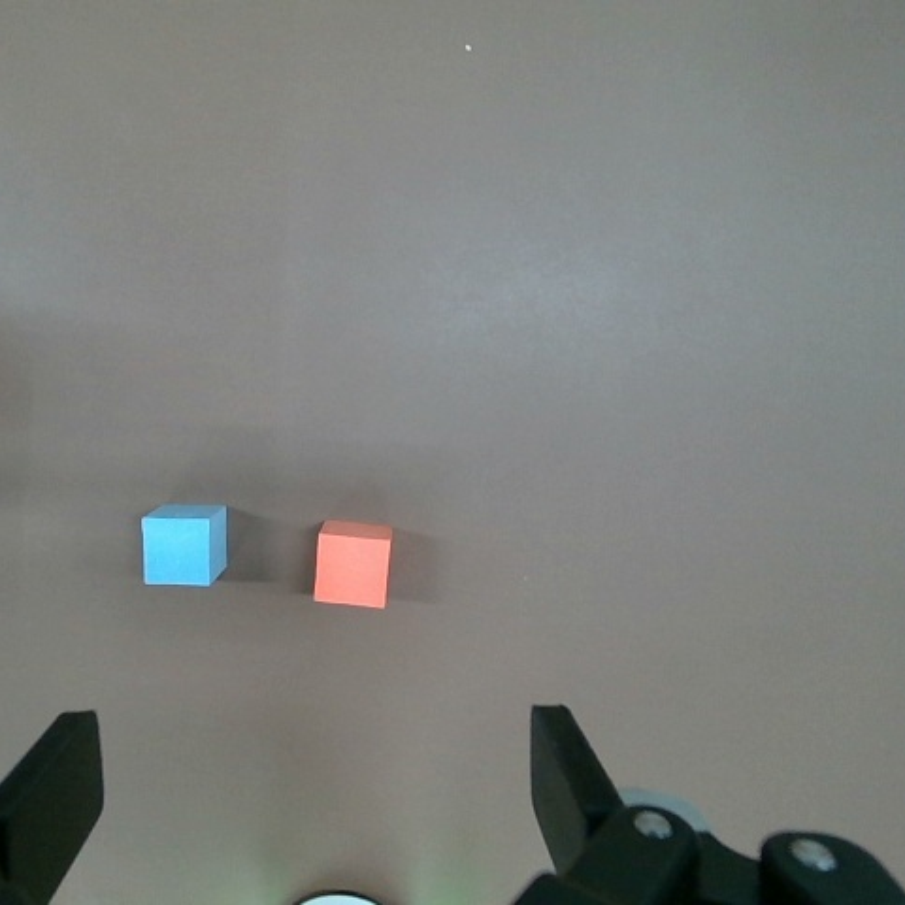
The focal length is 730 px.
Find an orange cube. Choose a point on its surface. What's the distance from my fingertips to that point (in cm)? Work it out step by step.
Where the fingertips would meet: at (316, 721), depth ≈ 16.4 cm
Orange cube: at (353, 547), depth ≈ 62.0 cm
Forward = object depth − fingertip depth = 62.0 − 16.4 = 45.6 cm
Right of the fingertips ≈ 0.2 cm
Down from the fingertips ≈ 1.8 cm
Distance = √(forward² + right² + down²) = √(45.6² + 0.2² + 1.8²) = 45.6 cm
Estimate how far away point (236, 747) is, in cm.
71.2
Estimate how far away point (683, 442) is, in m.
0.651
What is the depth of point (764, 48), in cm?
60.8
